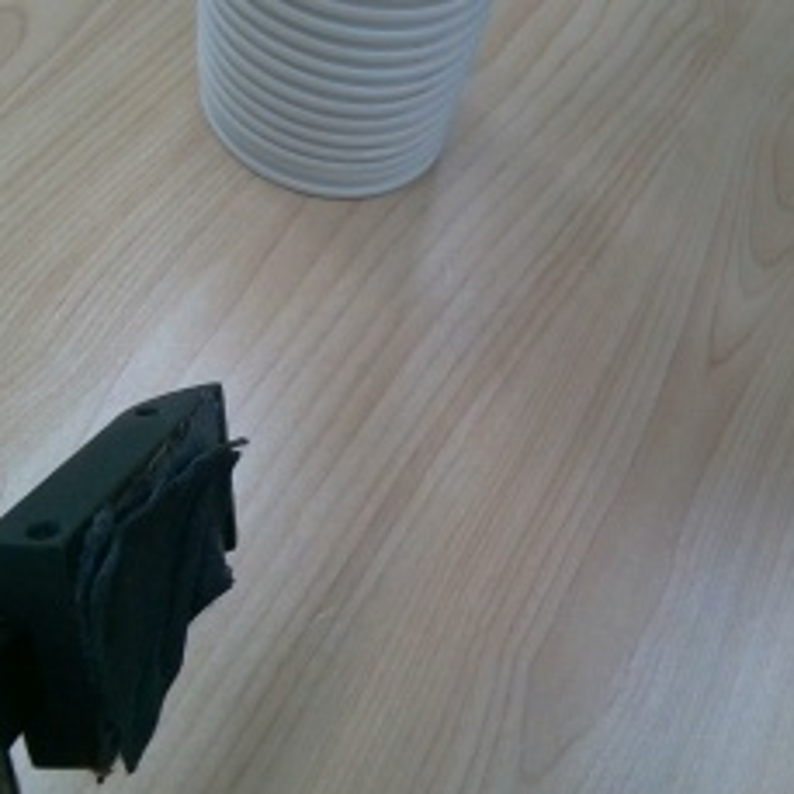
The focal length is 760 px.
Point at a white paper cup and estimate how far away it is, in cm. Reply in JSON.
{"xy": [334, 78], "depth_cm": 17.5}
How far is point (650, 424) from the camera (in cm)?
20.9
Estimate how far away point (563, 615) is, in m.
0.181
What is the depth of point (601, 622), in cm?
18.3
